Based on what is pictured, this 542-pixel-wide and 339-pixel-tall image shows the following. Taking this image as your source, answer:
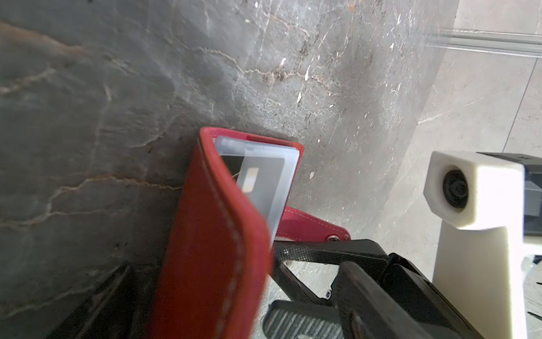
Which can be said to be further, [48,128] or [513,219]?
[513,219]

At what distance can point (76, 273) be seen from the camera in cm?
7.7

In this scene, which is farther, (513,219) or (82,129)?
(513,219)

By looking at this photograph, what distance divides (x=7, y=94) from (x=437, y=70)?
0.858 meters

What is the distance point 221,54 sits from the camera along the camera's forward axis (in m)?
0.093

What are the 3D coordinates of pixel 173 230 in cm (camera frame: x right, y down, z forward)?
(-3.9, 2.2, 10.2)

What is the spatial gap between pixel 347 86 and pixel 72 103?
0.645 feet

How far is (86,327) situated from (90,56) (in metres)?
0.064

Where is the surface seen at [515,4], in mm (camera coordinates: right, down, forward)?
(538, -346, 618)

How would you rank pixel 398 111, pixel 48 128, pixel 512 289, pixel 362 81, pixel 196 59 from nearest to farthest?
1. pixel 48 128
2. pixel 196 59
3. pixel 512 289
4. pixel 362 81
5. pixel 398 111

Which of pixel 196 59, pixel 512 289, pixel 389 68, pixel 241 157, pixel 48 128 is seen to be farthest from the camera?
pixel 389 68

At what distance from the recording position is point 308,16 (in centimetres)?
13.1

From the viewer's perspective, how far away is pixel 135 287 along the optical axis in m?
0.096

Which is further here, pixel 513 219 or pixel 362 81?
pixel 362 81

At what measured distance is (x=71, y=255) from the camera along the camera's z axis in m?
0.074

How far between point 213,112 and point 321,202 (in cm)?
18.1

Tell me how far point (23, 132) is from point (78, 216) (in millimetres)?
27

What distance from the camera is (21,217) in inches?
2.33

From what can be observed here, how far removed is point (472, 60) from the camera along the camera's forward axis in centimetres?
75.0

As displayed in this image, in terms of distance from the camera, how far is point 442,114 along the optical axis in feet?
2.498

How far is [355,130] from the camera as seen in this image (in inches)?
10.81

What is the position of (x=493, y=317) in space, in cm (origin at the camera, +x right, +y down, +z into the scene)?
(10.2, 6.3, 14.6)

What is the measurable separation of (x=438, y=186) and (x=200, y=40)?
0.484ft
